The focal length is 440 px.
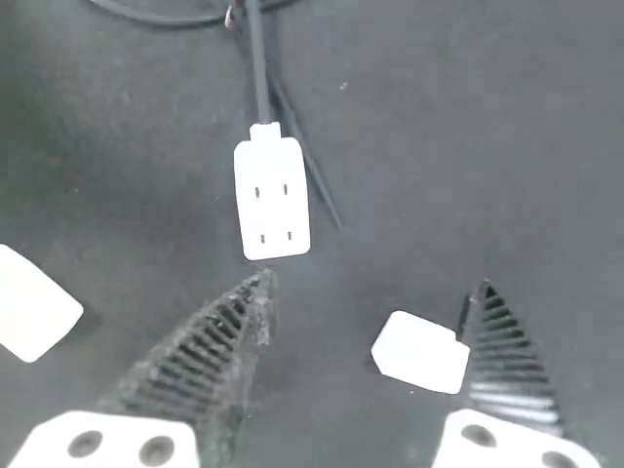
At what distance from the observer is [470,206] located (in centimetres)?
22.1

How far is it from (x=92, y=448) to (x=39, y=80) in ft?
0.53

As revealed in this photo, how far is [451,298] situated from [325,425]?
104 mm

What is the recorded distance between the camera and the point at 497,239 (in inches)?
9.02

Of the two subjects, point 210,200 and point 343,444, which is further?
point 343,444

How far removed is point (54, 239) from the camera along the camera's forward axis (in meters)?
0.20

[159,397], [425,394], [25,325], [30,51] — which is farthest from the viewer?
[425,394]

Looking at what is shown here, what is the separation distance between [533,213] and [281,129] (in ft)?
0.44

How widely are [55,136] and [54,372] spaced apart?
0.12 metres

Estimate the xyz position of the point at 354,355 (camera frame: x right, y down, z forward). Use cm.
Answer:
(2.6, 7.0, 24.4)

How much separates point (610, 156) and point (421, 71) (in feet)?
0.35

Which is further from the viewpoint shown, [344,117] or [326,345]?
[326,345]

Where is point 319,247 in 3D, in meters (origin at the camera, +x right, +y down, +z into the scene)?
(0.006, 0.010, 0.219)

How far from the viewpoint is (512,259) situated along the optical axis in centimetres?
23.4

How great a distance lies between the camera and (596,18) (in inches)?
7.71

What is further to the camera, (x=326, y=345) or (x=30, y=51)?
(x=326, y=345)

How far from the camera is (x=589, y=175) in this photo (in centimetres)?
22.2

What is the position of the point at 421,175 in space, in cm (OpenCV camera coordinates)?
(5.5, -2.5, 21.3)

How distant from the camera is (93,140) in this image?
191 mm

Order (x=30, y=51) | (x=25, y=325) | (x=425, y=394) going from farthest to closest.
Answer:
(x=425, y=394)
(x=25, y=325)
(x=30, y=51)

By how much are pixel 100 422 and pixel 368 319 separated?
0.18 meters

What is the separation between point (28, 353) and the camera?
0.713ft

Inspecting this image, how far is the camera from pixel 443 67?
0.645ft
